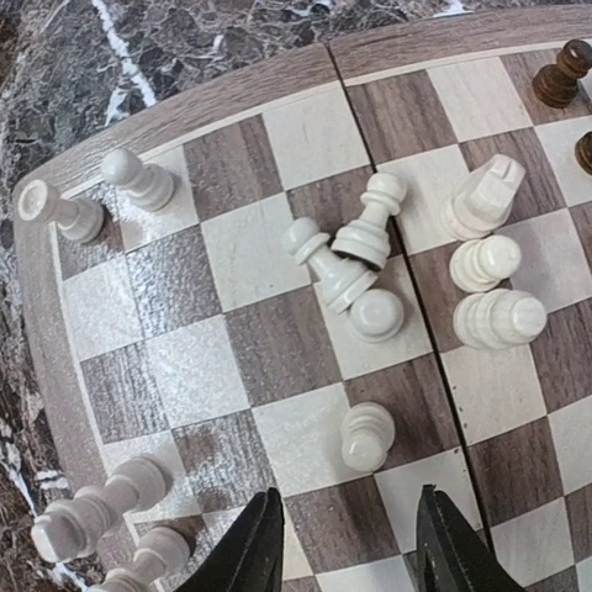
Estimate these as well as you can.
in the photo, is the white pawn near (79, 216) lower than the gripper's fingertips no
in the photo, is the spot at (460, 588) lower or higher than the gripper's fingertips lower
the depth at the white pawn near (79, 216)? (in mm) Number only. 121
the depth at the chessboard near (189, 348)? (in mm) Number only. 127
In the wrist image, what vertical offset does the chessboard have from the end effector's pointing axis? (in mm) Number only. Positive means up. 18
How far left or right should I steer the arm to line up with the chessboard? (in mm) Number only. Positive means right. -51
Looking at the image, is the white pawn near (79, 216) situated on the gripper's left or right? left
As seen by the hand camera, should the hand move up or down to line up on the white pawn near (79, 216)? up
